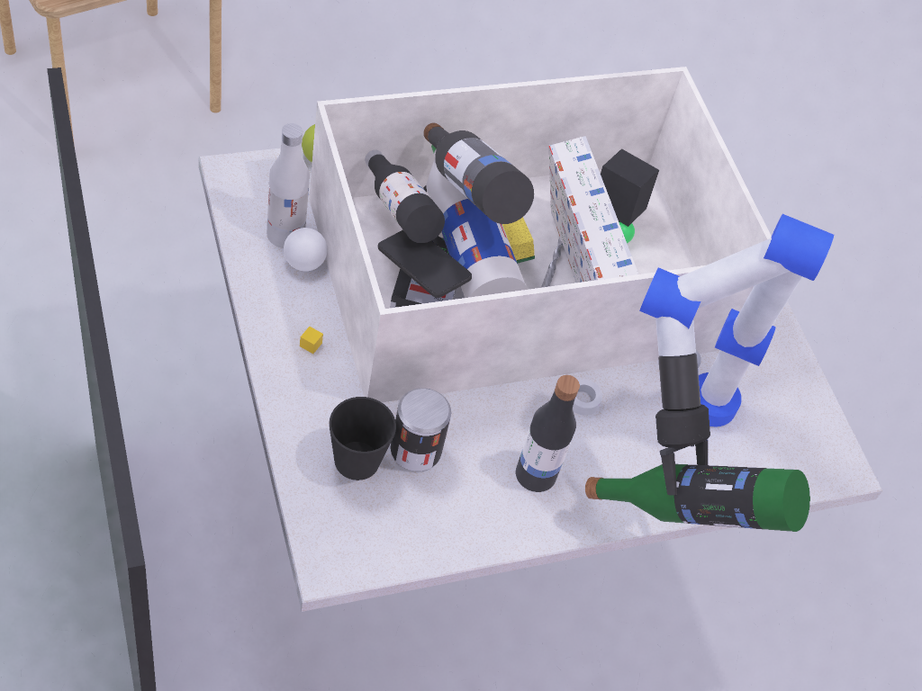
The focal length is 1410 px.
The depth of the ball at x=305, y=249 is 213cm.
The z-distance from the camera to the box at x=586, y=215 is 207cm.
The camera sees the bottle at x=287, y=188 at a depth of 209cm.
Seen from the camera, pixel x=370, y=12 lies at a depth of 380cm.
The distance from the camera to pixel x=15, y=381 is 297cm.
